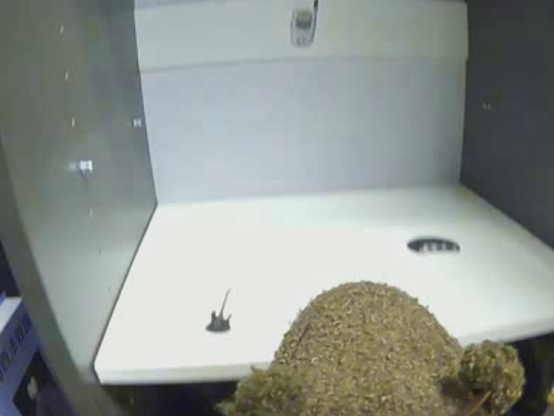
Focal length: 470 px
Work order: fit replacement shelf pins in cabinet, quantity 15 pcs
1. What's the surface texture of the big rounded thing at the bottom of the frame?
fuzzy and speckled
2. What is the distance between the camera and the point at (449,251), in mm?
about 355 mm
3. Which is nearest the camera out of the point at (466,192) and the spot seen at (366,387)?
the spot seen at (366,387)
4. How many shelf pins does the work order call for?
15 pcs
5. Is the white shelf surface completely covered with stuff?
No, most of the shelf is bare.
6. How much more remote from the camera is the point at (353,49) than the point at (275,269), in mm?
about 107 mm
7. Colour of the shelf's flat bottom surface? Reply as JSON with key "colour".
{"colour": "white"}
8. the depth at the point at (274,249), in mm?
about 369 mm
